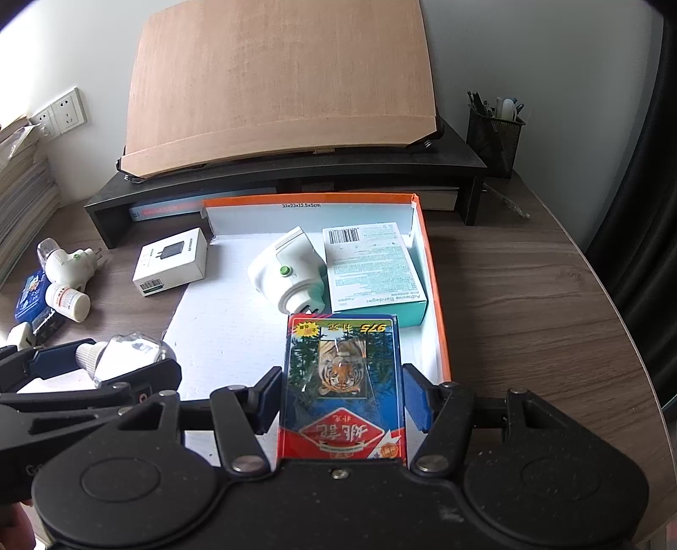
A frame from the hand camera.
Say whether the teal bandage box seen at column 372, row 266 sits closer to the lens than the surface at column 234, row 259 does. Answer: Yes.
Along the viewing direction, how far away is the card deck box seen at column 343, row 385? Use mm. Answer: 132
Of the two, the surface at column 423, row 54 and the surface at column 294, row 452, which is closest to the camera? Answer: surface at column 294, row 452
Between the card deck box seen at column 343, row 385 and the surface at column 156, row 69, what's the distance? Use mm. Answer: 443
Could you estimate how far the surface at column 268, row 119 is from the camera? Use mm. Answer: 304
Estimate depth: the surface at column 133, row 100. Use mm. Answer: 294
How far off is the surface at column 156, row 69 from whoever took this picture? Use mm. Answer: 283
